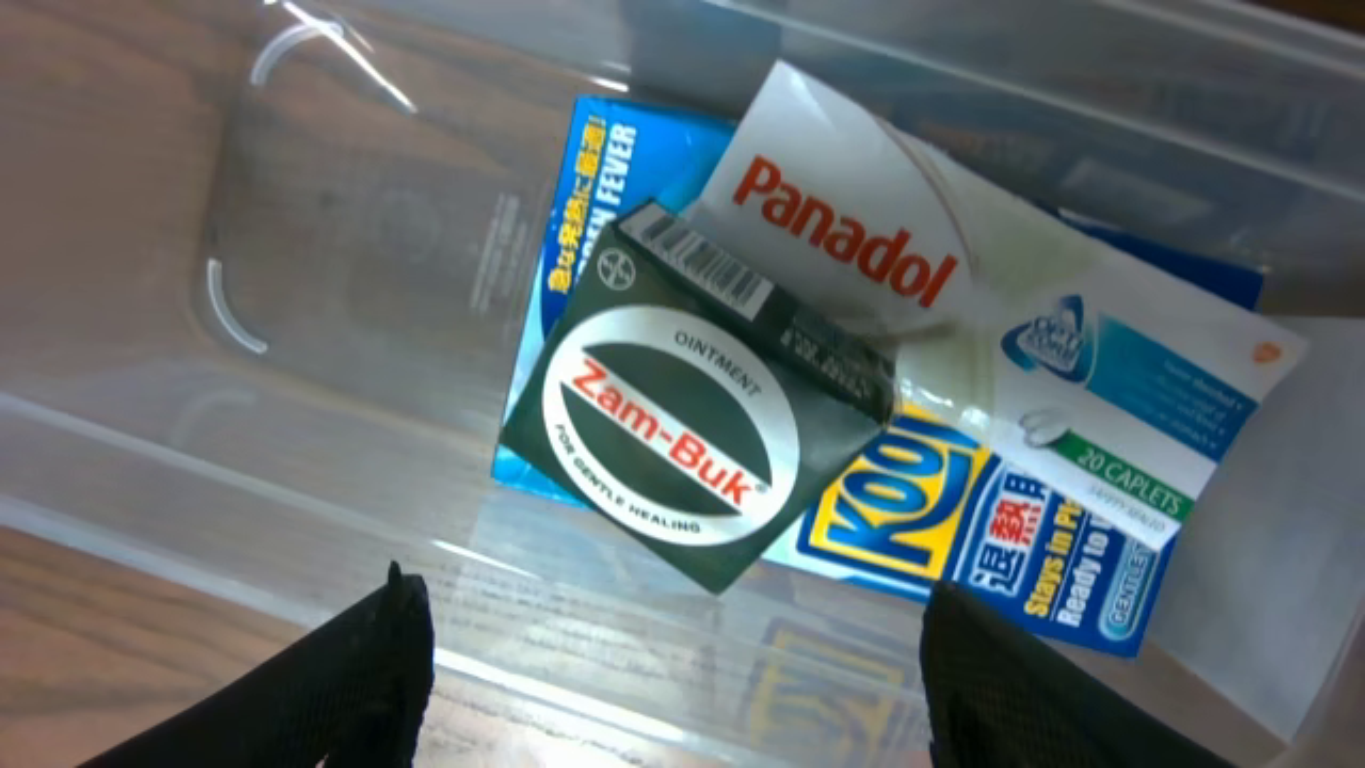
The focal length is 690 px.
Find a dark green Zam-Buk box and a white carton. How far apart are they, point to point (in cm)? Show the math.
Dark green Zam-Buk box: at (704, 404), depth: about 13.0 cm
White carton: at (1093, 363), depth: about 14.3 cm
Gap across the image: about 8.2 cm
Depth gap = 14.3 - 13.0 = 1.3 cm
Straight-line distance = sqrt(gap across the image^2 + depth gap^2) = sqrt(8.2^2 + 1.3^2) = 8.3 cm
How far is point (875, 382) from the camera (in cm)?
13.8
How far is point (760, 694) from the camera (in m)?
0.22
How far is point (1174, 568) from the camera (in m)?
0.20
